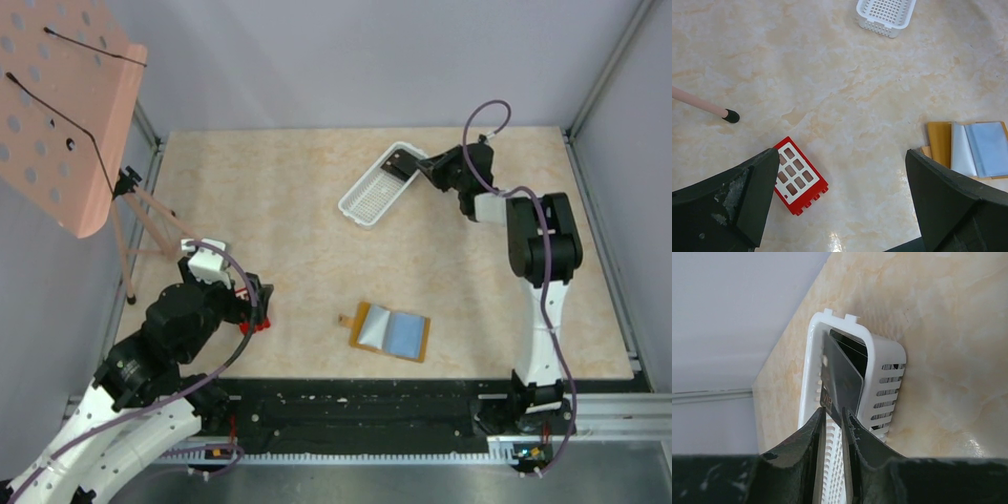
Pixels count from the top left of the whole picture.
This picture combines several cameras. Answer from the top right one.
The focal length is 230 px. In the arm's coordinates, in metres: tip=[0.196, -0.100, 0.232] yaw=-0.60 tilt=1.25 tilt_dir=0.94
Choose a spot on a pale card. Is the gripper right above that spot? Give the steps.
Pale card: at (990, 149)
Where the gripper would land: (828, 191)
Error right in the image ≈ 0.278 m
Error up in the image ≈ 0.068 m
Image right, in the arm's axes = (cos(yaw), sin(yaw)) = (cos(-0.60), sin(-0.60)) = (0.825, -0.565)
Image up, in the arm's axes = (-sin(yaw), cos(yaw)) = (0.565, 0.825)
Move = error right × image right + error up × image up = 0.278 × (0.825, -0.565) + 0.068 × (0.565, 0.825) = (0.268, -0.101) m
Goal = tip + move = (0.196, -0.100) + (0.268, -0.101) = (0.464, -0.201) m
Length of the move = √(0.268² + (-0.101)²) = 0.286 m
Lined up (within 0.02 m)? 0.286 ≥ 0.02, so no
